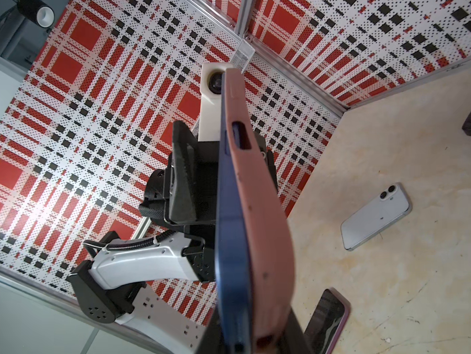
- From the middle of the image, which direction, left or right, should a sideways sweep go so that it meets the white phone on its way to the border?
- right
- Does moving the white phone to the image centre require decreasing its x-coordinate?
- yes
